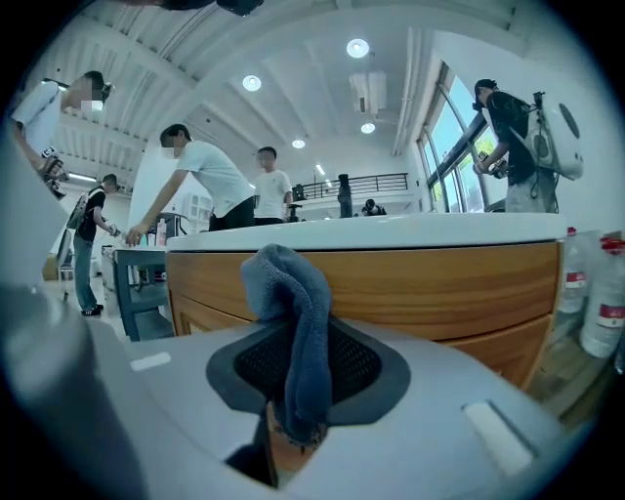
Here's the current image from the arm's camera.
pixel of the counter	<391, 233>
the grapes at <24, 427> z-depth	grapes not visible
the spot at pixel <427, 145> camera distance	3.74 metres
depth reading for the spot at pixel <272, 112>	4.69 metres
